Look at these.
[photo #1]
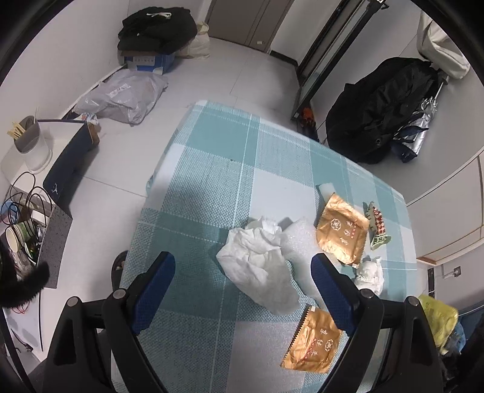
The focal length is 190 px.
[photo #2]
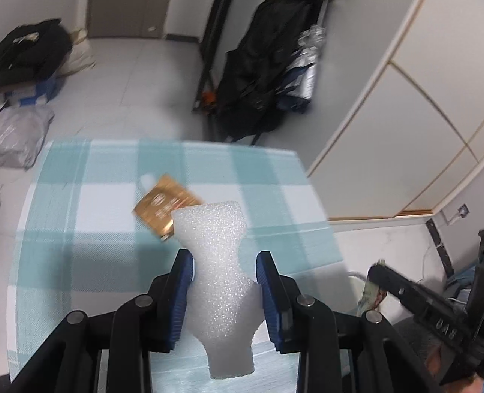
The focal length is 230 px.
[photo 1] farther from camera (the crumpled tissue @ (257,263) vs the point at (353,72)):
the point at (353,72)
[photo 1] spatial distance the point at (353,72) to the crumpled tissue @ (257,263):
101.4 centimeters
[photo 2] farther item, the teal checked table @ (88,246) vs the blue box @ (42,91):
the blue box
